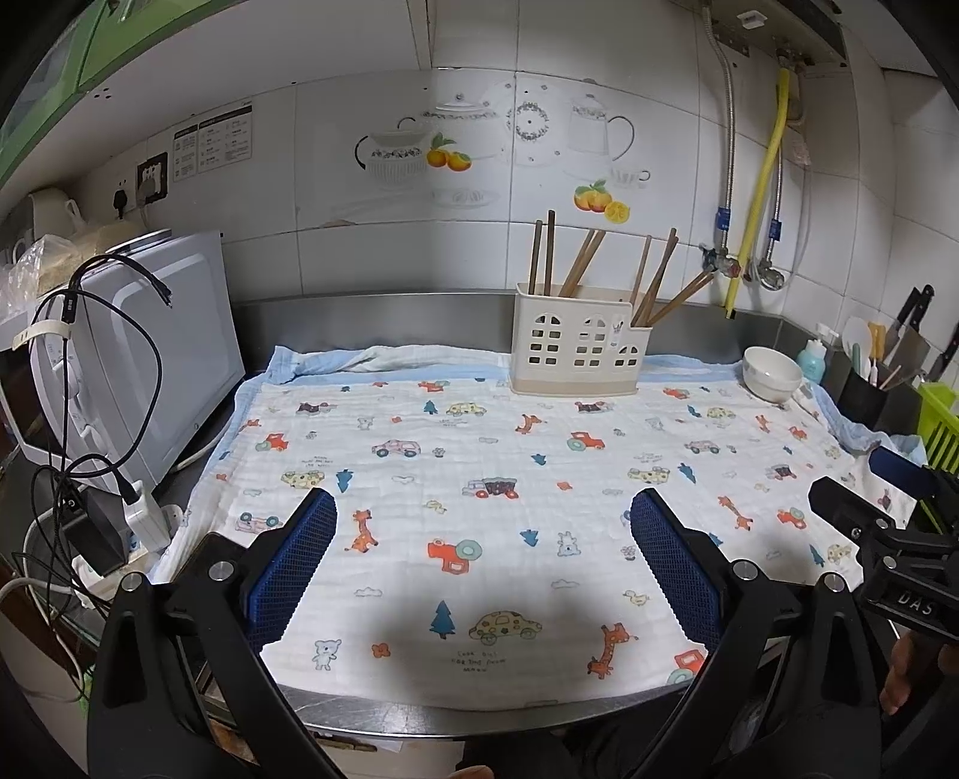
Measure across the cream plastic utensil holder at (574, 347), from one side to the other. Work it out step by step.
Actual span ≈ 15.7 cm
Opposite edges: (578, 396), (584, 286)
Span in pixels = √((584 - 578)² + (396 - 286)²) = 110 px
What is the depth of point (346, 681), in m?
0.18
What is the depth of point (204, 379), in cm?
39.6
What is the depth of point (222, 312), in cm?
43.0
